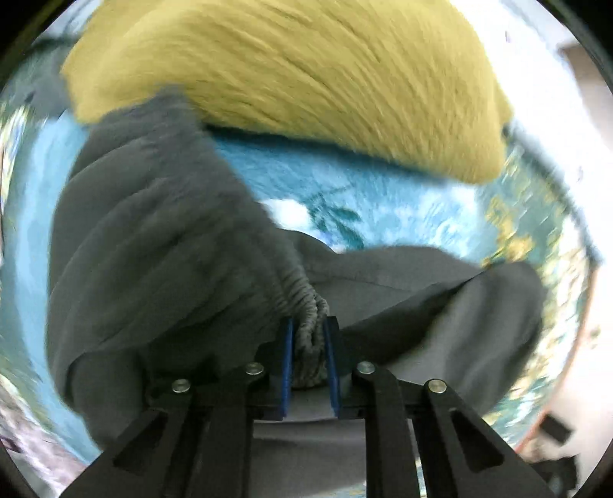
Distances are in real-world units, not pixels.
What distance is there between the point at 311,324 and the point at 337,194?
0.146 meters

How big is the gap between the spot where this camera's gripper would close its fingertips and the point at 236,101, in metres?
0.165

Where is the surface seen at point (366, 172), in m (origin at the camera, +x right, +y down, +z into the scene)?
(0.063, -0.090, 0.222)

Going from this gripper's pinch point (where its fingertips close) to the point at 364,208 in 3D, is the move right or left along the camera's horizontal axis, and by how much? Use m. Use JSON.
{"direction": "right", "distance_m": 0.060}

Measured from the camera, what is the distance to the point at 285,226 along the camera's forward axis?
0.721ft

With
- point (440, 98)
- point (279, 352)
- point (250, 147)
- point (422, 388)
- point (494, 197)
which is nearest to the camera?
point (422, 388)

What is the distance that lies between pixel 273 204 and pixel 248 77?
0.389 ft

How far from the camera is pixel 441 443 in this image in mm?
41

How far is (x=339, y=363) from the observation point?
8.1 centimetres

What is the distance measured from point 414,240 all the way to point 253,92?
0.213 meters

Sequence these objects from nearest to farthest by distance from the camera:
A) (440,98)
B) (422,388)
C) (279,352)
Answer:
(422,388) → (279,352) → (440,98)

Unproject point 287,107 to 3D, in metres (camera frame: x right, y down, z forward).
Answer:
(-0.012, -0.114, 0.148)

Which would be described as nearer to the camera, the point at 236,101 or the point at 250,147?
the point at 236,101

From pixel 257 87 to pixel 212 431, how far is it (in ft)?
0.630

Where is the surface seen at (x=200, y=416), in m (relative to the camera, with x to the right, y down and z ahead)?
(-0.034, 0.051, 0.060)

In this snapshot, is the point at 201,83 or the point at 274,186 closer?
the point at 201,83

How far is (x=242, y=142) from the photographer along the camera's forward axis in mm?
202

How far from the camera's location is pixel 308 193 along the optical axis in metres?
0.218

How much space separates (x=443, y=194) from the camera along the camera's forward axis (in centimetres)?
23.8

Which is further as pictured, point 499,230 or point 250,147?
point 499,230

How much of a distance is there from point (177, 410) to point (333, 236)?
0.199 metres

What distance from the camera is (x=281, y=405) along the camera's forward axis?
0.210ft

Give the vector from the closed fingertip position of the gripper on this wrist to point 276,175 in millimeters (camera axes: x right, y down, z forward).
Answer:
(-27, -116, 81)

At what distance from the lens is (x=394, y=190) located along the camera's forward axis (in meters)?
0.229

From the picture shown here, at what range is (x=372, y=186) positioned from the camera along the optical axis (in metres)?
0.225

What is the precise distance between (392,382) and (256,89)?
189 millimetres

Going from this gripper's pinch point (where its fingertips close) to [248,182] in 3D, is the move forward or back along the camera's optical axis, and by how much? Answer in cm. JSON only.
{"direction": "forward", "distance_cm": 7.9}
